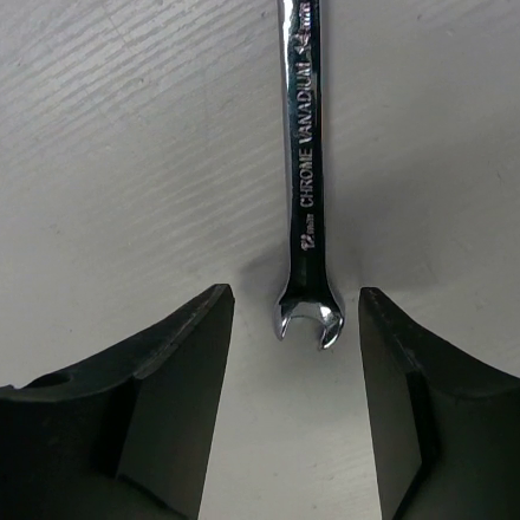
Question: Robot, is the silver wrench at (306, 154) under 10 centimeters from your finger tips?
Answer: yes

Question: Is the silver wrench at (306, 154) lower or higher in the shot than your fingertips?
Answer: higher

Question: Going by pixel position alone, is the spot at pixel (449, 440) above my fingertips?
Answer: no

